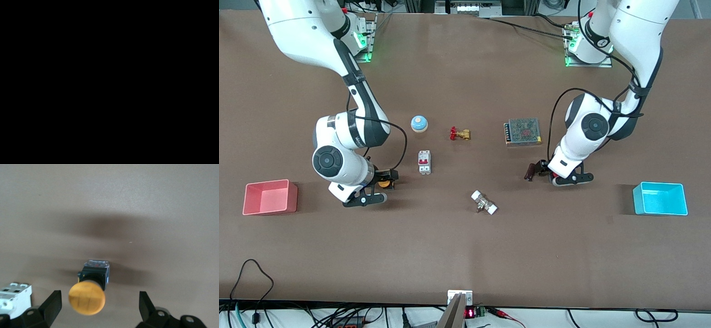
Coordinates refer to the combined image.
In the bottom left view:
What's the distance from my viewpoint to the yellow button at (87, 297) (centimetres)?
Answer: Around 13.4 cm.
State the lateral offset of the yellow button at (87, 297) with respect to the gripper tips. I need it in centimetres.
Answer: Left by 1.3 cm.
